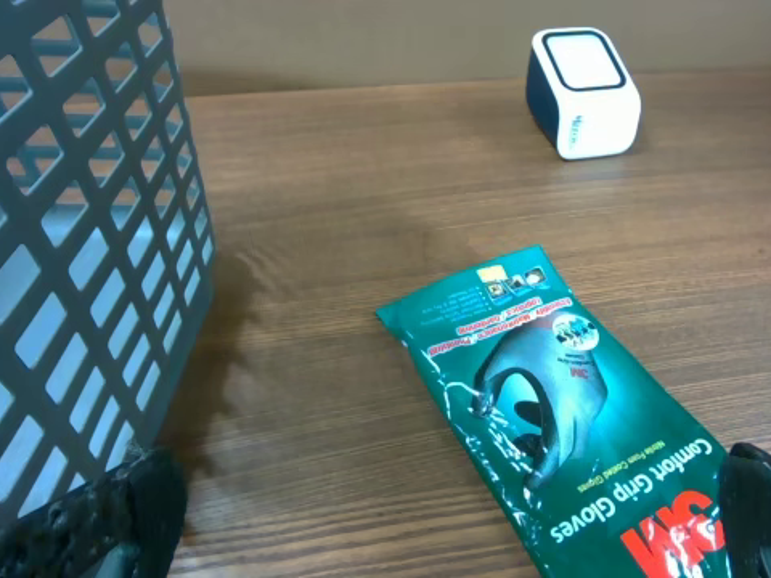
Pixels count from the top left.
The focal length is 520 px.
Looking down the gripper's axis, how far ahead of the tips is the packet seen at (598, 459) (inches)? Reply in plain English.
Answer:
The approach-axis offset between the TCP and the packet seen at (598, 459) is 5.7 in.
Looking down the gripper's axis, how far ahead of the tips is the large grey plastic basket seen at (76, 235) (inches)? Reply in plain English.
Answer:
The approach-axis offset between the TCP and the large grey plastic basket seen at (76, 235) is 4.4 in.
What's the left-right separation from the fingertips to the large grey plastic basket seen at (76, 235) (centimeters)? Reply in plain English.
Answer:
Measured sideways from the fingers, the position of the large grey plastic basket seen at (76, 235) is 14.1 cm left.
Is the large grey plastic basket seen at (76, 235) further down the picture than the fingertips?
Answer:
No.
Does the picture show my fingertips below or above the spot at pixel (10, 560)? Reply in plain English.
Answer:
In the picture, the fingertips are above the spot at pixel (10, 560).
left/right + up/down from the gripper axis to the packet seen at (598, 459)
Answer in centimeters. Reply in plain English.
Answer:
The in-plane displacement from the gripper axis to the packet seen at (598, 459) amounts to 7.9 cm right and 13.8 cm down.
